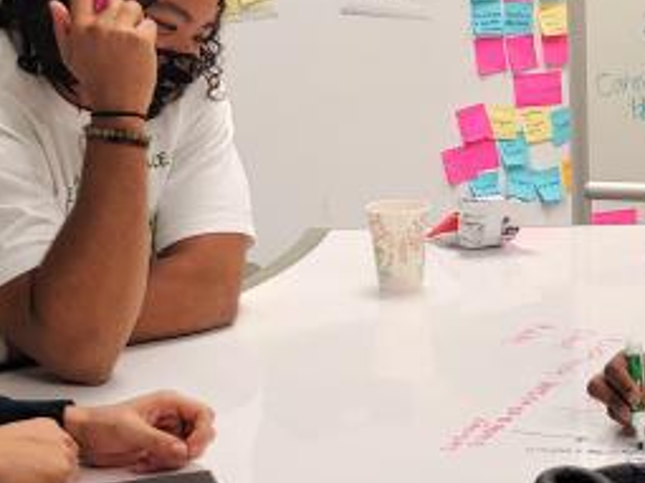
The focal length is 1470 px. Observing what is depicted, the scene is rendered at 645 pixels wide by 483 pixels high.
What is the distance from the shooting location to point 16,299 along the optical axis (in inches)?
69.8

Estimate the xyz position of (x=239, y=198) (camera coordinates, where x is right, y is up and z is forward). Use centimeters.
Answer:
(-11, 6, 209)

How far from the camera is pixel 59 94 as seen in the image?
6.27 feet

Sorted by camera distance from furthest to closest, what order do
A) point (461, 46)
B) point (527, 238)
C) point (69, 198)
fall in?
1. point (461, 46)
2. point (527, 238)
3. point (69, 198)

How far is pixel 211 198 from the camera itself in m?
2.06

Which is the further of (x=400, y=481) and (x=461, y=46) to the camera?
(x=461, y=46)

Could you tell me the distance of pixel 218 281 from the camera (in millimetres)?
1928

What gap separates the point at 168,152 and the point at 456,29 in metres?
1.75

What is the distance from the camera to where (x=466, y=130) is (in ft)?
12.1

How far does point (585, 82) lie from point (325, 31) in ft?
2.69

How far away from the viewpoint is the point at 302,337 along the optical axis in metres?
1.85

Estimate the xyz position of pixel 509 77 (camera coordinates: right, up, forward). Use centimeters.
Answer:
(47, 41, 369)

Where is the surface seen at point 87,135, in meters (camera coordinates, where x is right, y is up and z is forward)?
(-0.27, 0.12, 1.78)

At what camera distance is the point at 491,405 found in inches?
61.4

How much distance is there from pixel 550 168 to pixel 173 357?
2.10 metres

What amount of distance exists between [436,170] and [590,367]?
2.07m

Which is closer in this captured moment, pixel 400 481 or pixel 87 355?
pixel 400 481

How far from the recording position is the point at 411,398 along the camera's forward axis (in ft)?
5.25

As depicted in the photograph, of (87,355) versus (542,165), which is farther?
(542,165)

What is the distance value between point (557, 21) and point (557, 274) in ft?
5.66

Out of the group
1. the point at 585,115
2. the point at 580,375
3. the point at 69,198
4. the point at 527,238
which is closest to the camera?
the point at 580,375

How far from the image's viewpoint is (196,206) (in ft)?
6.74

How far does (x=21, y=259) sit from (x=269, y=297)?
1.24ft
